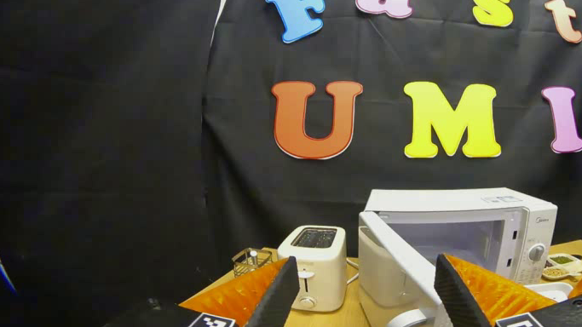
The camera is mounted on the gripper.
Distance of the point at 537,34 from the lens, in centimeters? A rough figure will do. Write numbers in words.
Answer: sixty-one centimetres
Find the depth of the point at 460,185. Use centimeters. A rough figure will do. Write numbers in words.
Answer: seventy-four centimetres
In three-dimensional space, how far apart are the white toaster @ 315,266 and the point at 362,199, in centimeters? A rough figure will do. Write numbers in words.
Answer: forty-three centimetres
Checking: how far is the point at 325,213 from my camera right now, in centimeters? A rough figure will do. Write numbers in words.
Answer: eighty-five centimetres
Compare the depth of the white toaster @ 315,266 and the point at 573,20. Which is farther?
Answer: the point at 573,20
What depth does the camera see the point at 362,199 at, in centimeters? A rough figure will do. Write numbers in words.
Answer: eighty-three centimetres
